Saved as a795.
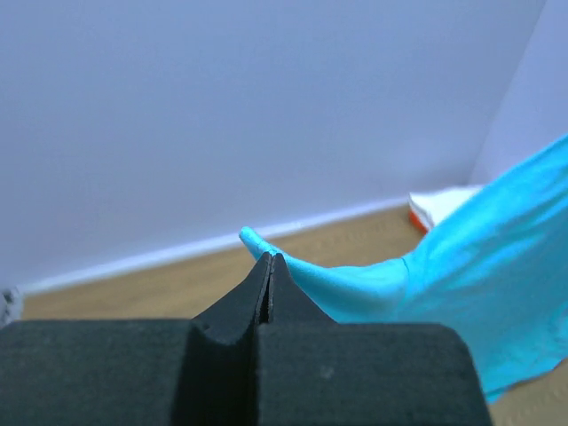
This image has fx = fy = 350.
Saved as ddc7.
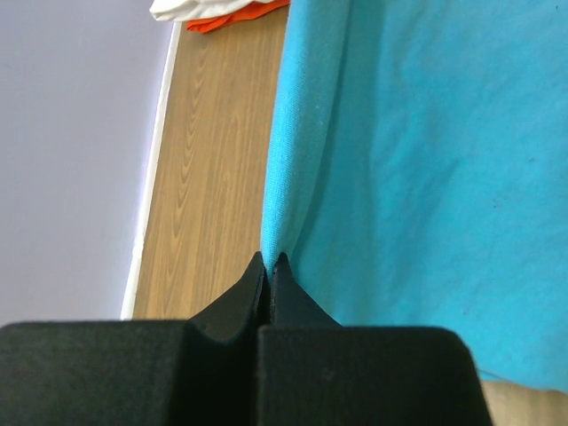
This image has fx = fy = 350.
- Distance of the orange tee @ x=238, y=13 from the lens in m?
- Around 0.386m.
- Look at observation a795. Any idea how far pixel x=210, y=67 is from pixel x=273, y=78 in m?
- Around 0.116m, point to point.
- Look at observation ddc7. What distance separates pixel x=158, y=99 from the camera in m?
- Close to 0.485m.
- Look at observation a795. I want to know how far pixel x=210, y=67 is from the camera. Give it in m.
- 0.574m or so.
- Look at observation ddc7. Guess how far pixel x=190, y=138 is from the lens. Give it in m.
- The camera is 0.426m from pixel x=190, y=138.
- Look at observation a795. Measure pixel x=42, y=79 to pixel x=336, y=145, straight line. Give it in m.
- Straight line: 0.543m.
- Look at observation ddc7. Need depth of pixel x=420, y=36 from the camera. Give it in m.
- The camera is 0.201m from pixel x=420, y=36.
